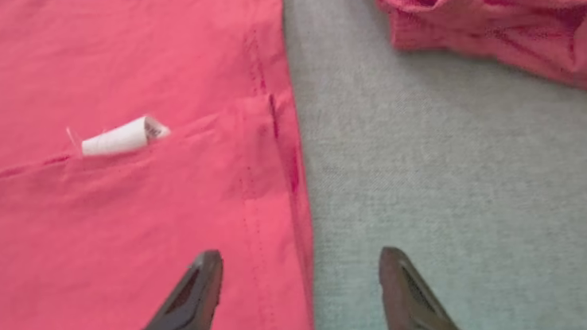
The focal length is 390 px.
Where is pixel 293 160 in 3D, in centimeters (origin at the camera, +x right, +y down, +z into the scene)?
(0.0, -0.2, 16.2)

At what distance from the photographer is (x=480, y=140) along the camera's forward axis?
6.74 inches

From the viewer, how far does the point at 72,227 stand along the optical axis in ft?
0.492

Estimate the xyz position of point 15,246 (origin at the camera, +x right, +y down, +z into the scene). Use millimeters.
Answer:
(-109, 32, 148)

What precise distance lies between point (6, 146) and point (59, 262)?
69 mm

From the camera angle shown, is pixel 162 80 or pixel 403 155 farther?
pixel 162 80

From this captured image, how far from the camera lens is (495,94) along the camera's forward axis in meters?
0.186

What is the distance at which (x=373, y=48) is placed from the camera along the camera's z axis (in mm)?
207

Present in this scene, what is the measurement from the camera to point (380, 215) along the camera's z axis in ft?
0.498

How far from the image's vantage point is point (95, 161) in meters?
0.161

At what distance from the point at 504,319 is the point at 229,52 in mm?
161

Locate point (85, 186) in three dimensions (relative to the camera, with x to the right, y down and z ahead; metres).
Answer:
(-0.083, 0.009, 0.157)

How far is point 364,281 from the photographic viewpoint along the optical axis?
0.450 ft

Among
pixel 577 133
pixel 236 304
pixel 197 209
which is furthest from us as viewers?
pixel 577 133

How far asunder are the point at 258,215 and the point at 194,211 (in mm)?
26

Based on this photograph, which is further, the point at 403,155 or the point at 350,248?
the point at 403,155

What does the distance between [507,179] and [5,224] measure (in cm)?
20.4

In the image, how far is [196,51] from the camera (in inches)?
8.13

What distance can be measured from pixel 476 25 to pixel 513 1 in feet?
0.051

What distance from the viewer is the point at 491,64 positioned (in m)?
0.198

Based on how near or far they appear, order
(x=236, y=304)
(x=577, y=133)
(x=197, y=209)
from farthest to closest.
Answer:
(x=577, y=133) > (x=197, y=209) > (x=236, y=304)

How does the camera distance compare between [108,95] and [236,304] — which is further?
[108,95]

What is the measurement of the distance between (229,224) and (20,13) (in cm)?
19.9
